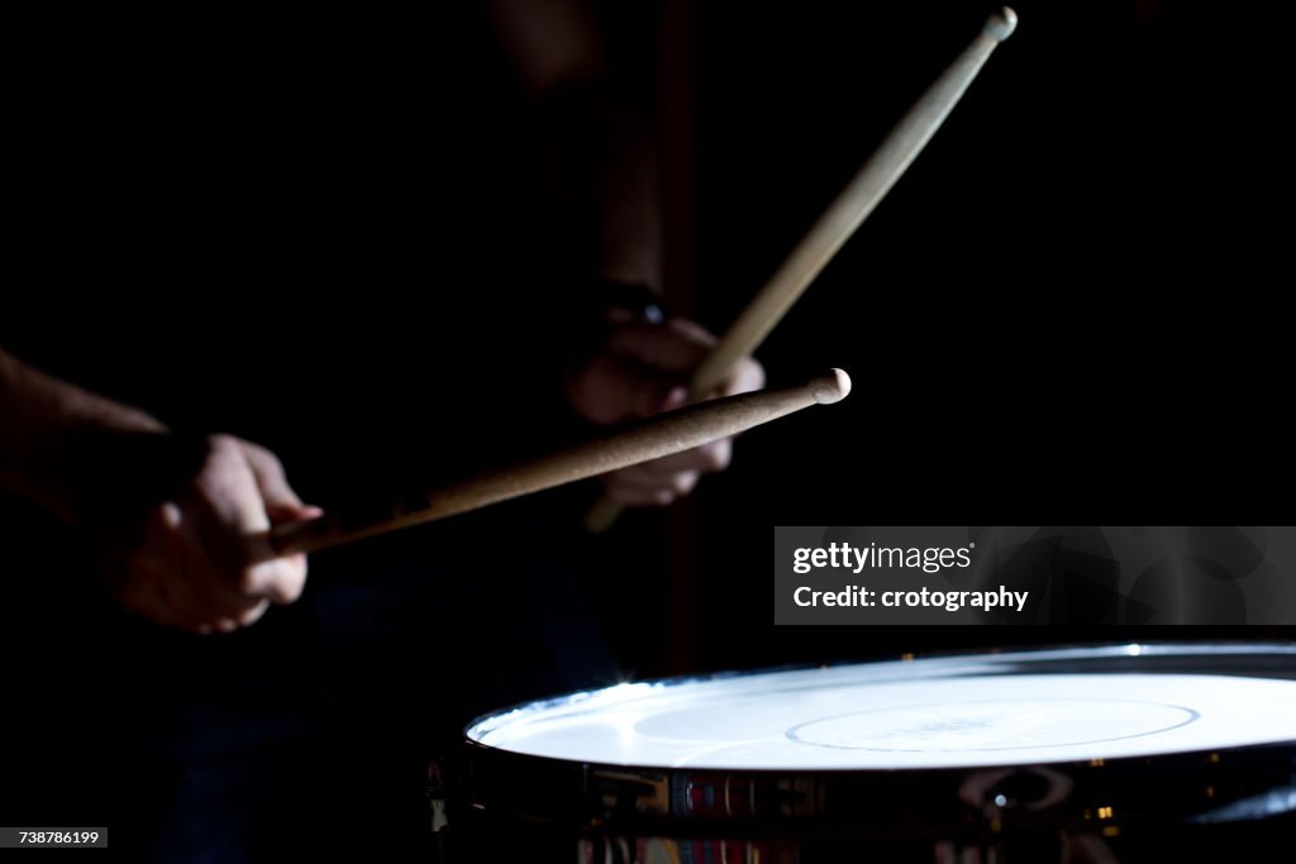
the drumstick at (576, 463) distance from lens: 1.0m
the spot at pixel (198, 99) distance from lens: 1.4m
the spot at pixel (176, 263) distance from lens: 1.4m
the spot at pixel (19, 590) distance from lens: 1.3m
